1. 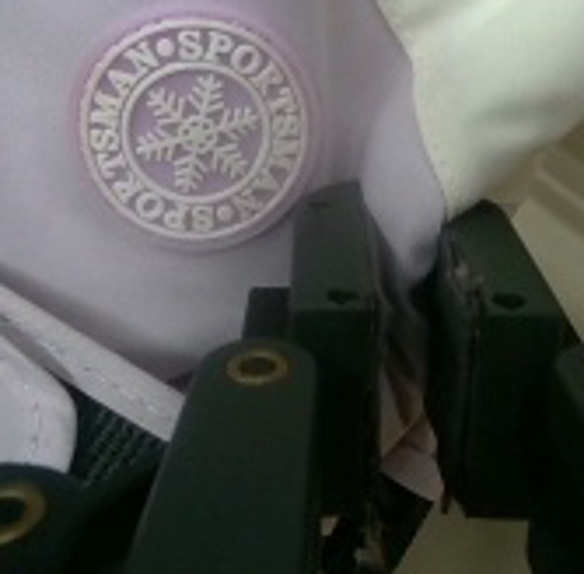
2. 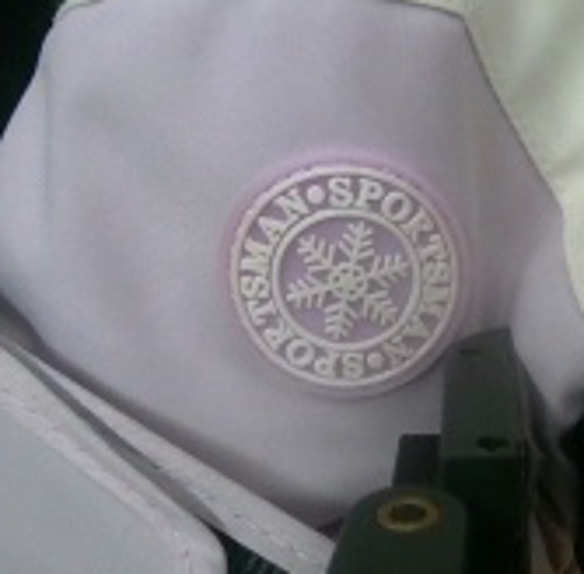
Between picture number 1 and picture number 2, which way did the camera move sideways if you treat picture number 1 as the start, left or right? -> left
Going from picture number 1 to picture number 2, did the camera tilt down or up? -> up
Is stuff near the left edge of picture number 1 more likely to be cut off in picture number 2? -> no
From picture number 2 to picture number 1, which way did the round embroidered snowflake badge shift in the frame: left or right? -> left
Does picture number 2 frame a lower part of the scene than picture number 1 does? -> no
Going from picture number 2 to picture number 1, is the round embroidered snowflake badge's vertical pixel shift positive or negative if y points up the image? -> positive
